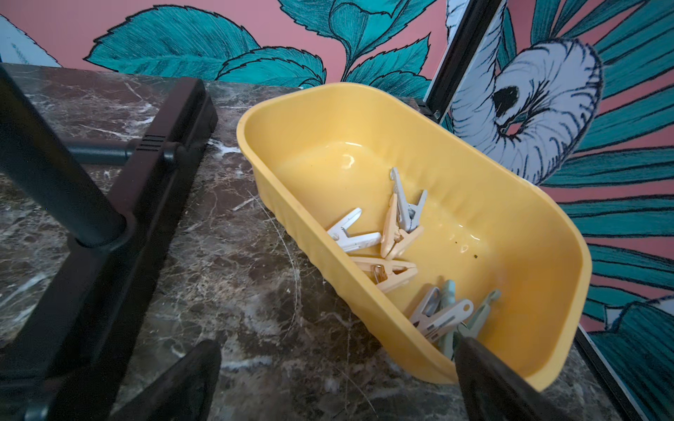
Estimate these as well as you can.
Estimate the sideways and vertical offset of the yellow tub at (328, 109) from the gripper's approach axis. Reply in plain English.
Aligning the claw with the yellow tub at (328, 109) in the end effector's frame takes 0.3 inches to the left and 2.8 inches up.
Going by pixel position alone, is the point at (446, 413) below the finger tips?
Yes.
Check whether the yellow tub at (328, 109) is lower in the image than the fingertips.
No.
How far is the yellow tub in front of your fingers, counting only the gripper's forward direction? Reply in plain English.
The fingertips would draw level with the yellow tub after a forward move of 8.0 inches.
